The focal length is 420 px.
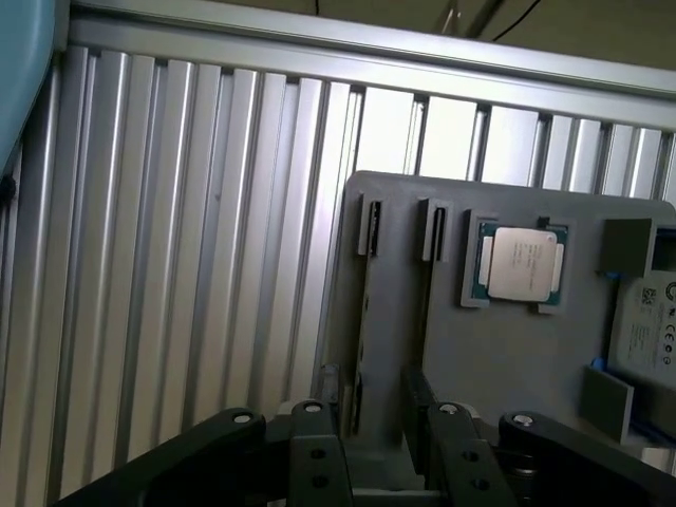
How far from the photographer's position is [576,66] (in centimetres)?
25.5

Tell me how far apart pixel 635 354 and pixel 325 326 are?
17.9cm

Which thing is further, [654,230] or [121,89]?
[121,89]

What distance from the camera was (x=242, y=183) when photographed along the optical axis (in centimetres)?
25.6

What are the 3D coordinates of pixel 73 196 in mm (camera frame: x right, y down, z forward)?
(-162, -38, 253)

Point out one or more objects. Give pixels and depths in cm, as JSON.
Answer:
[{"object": "silver processor chip", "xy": [520, 263], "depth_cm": 24.1}, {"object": "grey holder tray", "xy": [402, 316], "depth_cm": 25.5}]

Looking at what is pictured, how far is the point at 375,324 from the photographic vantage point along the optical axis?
0.255 meters

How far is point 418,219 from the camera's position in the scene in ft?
0.819

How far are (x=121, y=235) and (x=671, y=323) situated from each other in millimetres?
312

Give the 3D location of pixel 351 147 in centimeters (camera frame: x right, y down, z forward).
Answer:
(0.9, -6.9, 25.8)

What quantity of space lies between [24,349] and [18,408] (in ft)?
0.124

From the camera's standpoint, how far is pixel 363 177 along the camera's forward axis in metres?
0.251

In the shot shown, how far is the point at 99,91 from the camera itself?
250mm

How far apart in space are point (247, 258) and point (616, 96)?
253mm

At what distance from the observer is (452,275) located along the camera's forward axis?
0.832 ft

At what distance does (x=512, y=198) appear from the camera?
0.253 meters

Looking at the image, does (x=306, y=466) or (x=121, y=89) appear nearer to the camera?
(x=306, y=466)
